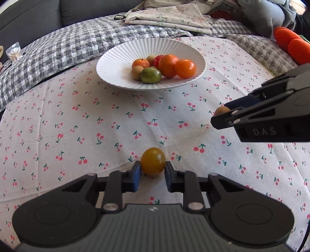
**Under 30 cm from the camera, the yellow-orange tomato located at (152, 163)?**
yes

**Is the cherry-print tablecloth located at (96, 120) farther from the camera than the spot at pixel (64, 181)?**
yes

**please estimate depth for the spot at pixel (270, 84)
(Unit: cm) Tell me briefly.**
Measured from the camera, the spot at pixel (270, 84) is 12.7 cm away.

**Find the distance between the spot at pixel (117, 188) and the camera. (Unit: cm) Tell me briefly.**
The camera is separated from the spot at pixel (117, 188) by 7.8 cm.

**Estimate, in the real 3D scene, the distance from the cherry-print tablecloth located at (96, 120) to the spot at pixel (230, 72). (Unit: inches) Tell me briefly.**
The cherry-print tablecloth located at (96, 120) and the spot at pixel (230, 72) are 12.4 in apart.

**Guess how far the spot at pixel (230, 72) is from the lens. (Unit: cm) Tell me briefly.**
The distance from the camera to the spot at pixel (230, 72) is 29.5 cm.

